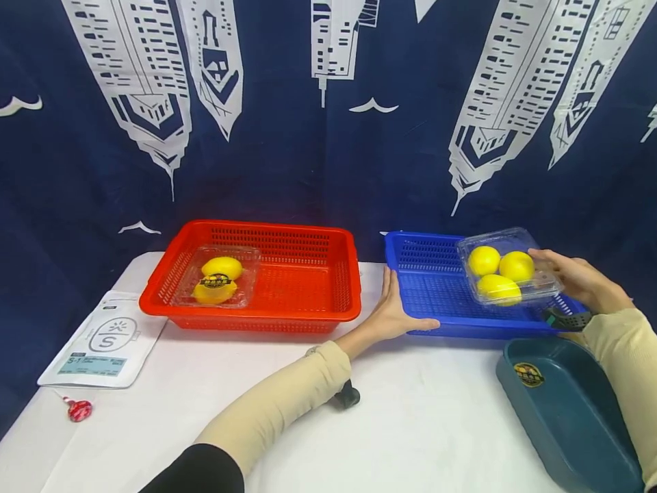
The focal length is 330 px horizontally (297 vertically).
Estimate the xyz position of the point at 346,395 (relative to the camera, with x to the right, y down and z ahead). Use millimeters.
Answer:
(26, 236, 464)

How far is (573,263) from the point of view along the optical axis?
0.488m

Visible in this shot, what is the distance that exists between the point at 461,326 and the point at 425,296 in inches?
3.91

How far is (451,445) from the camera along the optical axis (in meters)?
0.472

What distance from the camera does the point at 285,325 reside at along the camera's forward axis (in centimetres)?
57.7

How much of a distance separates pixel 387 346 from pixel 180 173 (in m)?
0.521

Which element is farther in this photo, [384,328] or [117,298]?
[117,298]

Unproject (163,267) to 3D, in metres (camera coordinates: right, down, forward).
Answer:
(-0.283, 0.041, 0.572)

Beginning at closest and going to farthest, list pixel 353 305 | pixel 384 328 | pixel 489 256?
pixel 384 328 < pixel 353 305 < pixel 489 256

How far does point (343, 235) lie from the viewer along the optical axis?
2.266ft

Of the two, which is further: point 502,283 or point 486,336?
point 486,336

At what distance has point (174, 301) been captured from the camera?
0.577 m

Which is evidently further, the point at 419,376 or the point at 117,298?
the point at 117,298

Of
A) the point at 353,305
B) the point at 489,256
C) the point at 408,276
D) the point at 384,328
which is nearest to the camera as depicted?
the point at 384,328

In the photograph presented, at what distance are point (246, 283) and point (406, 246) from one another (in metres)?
0.363

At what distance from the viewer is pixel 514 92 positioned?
490 millimetres

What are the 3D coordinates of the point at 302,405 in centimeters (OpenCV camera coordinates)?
(-3.2, 21.9, 40.5)

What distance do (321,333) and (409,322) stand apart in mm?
169

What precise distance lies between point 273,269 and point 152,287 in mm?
256

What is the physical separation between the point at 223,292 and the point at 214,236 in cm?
16.6

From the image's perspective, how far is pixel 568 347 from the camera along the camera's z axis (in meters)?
0.584

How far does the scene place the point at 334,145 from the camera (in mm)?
570

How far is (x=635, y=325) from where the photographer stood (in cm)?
38.4
